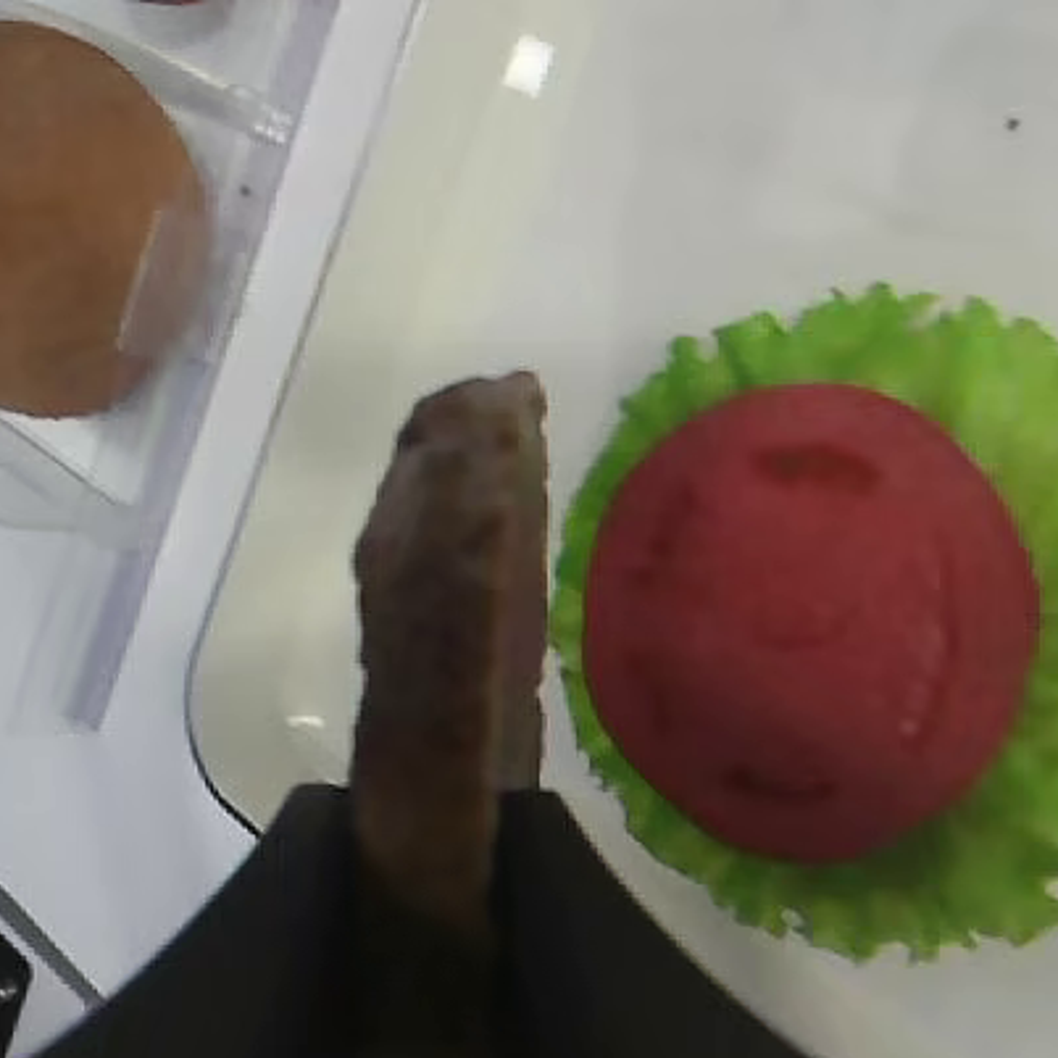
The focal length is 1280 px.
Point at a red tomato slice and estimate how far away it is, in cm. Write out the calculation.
Pixel: (811, 585)
Edge pixels: (664, 441), (951, 800)
Apparent size = sqrt((951 - 664)**2 + (800 - 441)**2) = 460 px
True size ~ 8.2 cm
Distance from the camera = focal length * true size / apparent size = 1280 * 8.2 / 460 = 22.8 cm
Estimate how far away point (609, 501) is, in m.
0.258
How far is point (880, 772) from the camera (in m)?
0.217
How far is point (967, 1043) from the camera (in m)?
0.233
